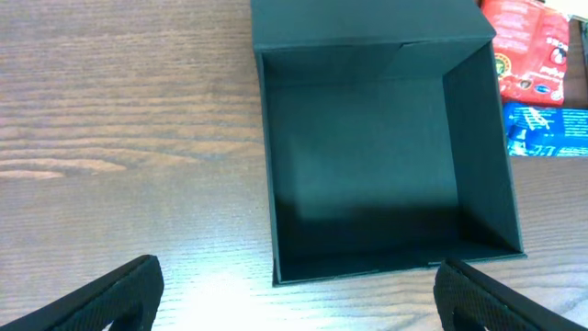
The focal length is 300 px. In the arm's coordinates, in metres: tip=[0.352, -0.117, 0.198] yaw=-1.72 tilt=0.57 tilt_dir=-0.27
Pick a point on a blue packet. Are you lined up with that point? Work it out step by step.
Blue packet: pixel (546, 130)
Spot straight below the gripper: (278, 222)
Offset right in the image ~ 0.256 m
Offset up in the image ~ 0.090 m
Image right, in the arm's axes = (cos(yaw), sin(yaw)) = (cos(-1.72), sin(-1.72)) = (-0.149, -0.989)
Image up, in the arm's axes = (-sin(yaw), cos(yaw)) = (0.989, -0.149)
Move = offset right * image right + offset up * image up = 0.256 * (-0.149, -0.989) + 0.090 * (0.989, -0.149) = (0.051, -0.267) m
New position = tip + move = (0.352, -0.117) + (0.051, -0.267) = (0.403, -0.384) m
Length of the move = sqrt(0.051**2 + (-0.267)**2) = 0.272 m
Lined up (within 0.02 m)? 0.272 >= 0.02, so no
